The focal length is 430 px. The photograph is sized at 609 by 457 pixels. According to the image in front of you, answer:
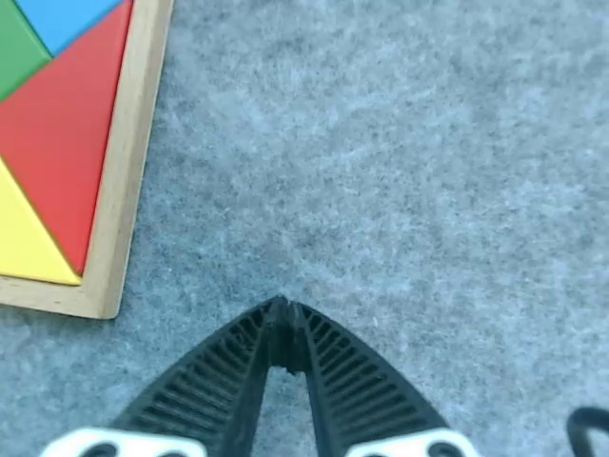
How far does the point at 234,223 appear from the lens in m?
0.142

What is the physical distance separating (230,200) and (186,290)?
3.3 centimetres

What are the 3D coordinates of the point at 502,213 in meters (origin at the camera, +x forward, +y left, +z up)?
(0.134, -0.058, 0.005)

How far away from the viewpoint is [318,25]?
0.148 m

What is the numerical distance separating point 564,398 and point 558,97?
0.302 ft

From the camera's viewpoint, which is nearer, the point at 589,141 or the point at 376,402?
the point at 376,402

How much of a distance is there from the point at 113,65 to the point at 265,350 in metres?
0.110

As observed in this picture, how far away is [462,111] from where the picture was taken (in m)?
0.139

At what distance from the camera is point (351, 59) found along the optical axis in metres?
0.145

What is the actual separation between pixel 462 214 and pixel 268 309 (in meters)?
0.067

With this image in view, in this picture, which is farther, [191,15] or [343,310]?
[191,15]

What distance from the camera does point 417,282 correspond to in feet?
0.442

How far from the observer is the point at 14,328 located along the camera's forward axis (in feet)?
0.484

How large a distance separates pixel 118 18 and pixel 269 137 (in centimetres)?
6.7

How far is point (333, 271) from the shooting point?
0.137 m

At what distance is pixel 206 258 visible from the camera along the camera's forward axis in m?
0.143

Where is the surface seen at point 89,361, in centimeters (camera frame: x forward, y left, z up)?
(14.3, 7.5, -4.4)

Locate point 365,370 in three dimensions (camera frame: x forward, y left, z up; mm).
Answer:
(96, -11, -32)

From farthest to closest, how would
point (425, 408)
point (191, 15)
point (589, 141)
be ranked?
point (191, 15), point (589, 141), point (425, 408)

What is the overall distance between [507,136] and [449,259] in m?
0.043

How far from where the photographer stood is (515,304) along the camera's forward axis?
0.131 meters

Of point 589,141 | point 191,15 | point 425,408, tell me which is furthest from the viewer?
point 191,15
